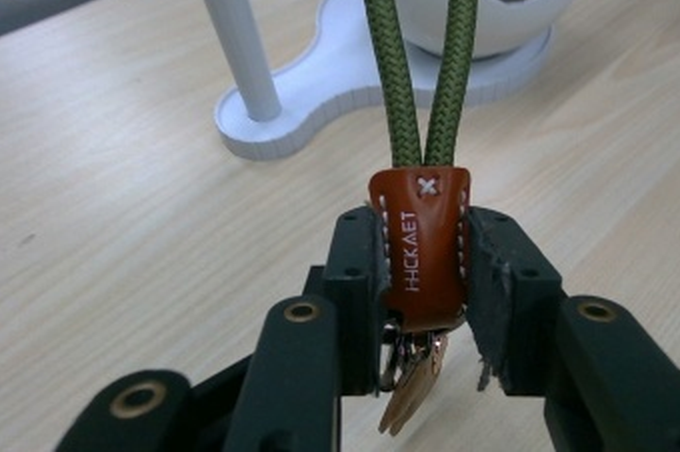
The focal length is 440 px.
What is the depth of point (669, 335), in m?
0.194
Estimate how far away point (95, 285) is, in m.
0.213
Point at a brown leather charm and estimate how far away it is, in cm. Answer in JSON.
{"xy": [419, 195], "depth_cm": 9.8}
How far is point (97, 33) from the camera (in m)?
0.331
